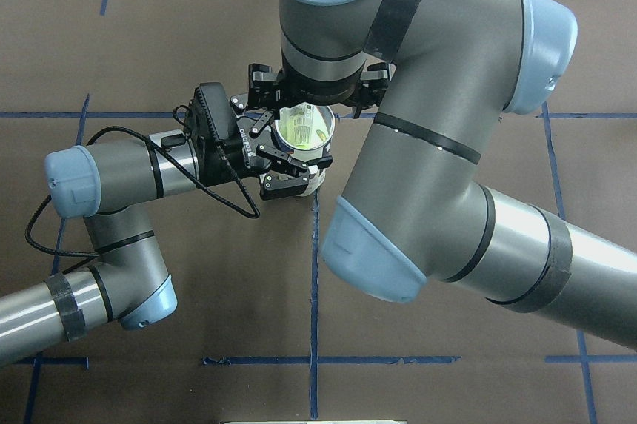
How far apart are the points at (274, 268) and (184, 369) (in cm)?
19.2
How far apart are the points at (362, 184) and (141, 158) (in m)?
0.329
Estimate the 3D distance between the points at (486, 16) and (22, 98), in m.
0.864
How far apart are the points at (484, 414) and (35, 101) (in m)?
0.882
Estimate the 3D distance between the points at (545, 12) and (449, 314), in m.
0.568
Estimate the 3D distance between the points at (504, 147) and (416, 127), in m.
0.620
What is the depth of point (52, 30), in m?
0.954
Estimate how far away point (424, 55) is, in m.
0.320
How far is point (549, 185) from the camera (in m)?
0.855
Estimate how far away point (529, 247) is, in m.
0.346
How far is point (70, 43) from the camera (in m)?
0.940
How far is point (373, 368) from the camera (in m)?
0.755
